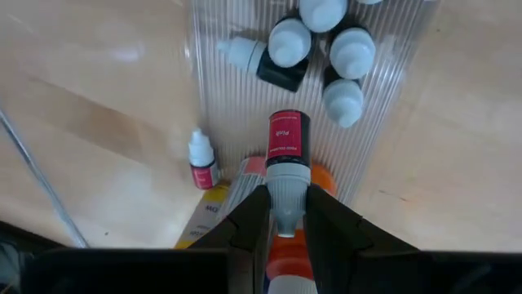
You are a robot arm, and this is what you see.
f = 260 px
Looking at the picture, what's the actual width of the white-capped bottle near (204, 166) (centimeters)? About 1.8 centimeters.
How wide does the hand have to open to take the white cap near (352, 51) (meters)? About 0.020 meters across.
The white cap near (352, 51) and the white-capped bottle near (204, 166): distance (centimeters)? Somewhere around 12.6 centimeters.
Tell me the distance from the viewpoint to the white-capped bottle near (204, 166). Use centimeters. It's 19.4 centimeters away.
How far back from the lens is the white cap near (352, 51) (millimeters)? Roughly 118 millimeters.
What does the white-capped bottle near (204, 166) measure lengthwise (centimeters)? Probably 4.6 centimeters.
